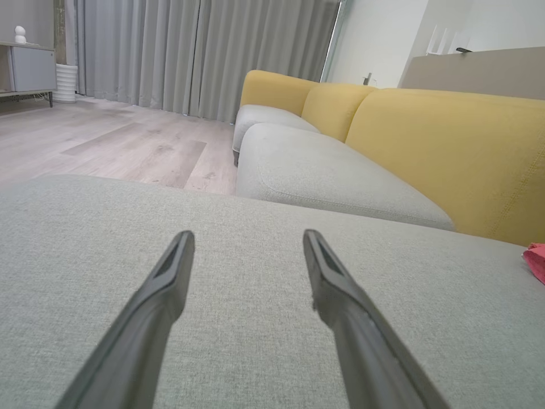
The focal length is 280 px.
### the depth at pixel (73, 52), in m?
Measured from the camera, pixel (73, 52) is 2.95 m away.

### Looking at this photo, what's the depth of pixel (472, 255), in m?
Along the camera's viewing axis, pixel (472, 255) is 0.44 m out.

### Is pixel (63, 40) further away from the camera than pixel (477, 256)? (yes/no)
Yes

